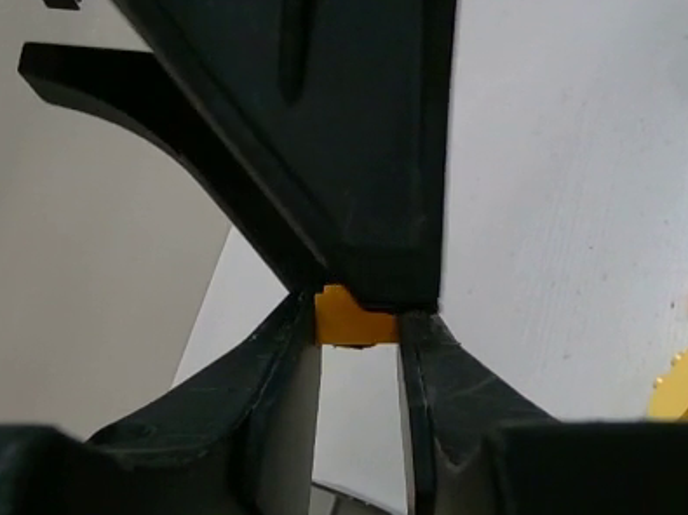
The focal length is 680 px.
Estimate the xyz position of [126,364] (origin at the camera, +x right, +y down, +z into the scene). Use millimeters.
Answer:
(-207, 102, 667)

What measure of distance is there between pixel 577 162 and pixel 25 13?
0.47 meters

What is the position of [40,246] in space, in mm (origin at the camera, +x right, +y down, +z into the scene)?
(-261, -10, 602)

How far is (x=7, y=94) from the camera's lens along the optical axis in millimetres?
571

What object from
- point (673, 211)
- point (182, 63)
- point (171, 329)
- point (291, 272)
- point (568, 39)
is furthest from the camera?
point (171, 329)

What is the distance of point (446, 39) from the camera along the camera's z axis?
3.89 inches

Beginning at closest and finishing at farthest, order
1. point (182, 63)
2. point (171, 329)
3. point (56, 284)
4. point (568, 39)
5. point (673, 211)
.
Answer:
point (182, 63), point (673, 211), point (568, 39), point (56, 284), point (171, 329)

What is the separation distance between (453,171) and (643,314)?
208mm

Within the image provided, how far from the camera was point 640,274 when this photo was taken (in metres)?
0.42

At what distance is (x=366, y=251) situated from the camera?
0.10 metres

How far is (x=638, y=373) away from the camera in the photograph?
15.71 inches

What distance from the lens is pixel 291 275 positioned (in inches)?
6.81

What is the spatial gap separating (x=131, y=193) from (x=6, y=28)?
0.17 m

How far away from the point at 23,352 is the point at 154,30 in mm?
571

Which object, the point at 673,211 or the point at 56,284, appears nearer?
the point at 673,211

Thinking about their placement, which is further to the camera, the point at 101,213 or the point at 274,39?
the point at 101,213

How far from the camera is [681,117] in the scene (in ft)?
1.44

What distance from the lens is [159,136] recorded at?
7.01 inches

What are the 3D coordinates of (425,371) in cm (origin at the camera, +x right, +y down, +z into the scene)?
(1.2, 1.6, 9.6)

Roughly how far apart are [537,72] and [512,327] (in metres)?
0.21

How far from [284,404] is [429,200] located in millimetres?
35

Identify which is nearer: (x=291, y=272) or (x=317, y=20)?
(x=317, y=20)

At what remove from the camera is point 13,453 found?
3.4 cm
